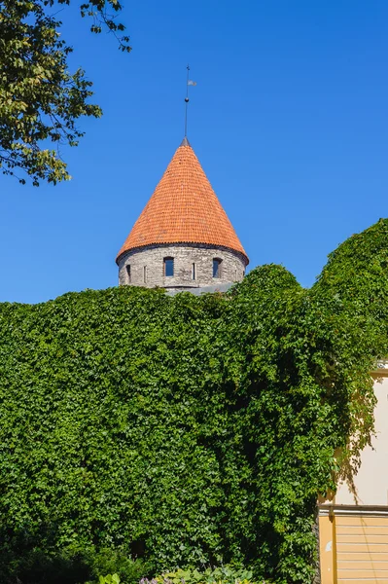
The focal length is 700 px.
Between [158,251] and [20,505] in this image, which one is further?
[158,251]

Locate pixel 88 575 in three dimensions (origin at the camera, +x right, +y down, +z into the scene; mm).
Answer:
(-1541, 4121, 10117)

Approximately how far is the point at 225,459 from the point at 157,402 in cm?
159

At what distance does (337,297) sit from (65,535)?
6212 mm

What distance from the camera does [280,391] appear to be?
11.1 meters

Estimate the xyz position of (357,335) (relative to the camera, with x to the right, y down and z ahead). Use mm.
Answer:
(2595, 687, 11055)

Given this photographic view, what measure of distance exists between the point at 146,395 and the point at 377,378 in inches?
159

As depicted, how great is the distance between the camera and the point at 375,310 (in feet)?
39.1

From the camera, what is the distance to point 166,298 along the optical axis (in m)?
12.9

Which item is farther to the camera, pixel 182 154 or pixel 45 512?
pixel 182 154

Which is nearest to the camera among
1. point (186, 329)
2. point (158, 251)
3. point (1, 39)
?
point (1, 39)

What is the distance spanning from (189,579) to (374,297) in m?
5.51

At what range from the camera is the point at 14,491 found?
12.5m

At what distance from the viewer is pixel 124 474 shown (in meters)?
12.0

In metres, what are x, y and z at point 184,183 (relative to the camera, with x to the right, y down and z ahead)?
(-0.47, -5.23, 33.59)

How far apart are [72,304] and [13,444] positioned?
278cm

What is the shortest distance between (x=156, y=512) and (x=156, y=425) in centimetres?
144

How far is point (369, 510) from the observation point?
11.2 meters

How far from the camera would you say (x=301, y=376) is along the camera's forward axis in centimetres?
1071

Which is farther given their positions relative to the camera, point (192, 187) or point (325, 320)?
point (192, 187)

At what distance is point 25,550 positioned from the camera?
1183 cm

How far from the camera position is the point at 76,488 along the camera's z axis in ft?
40.0

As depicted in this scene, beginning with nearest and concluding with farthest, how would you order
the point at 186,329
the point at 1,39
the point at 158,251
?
the point at 1,39 → the point at 186,329 → the point at 158,251
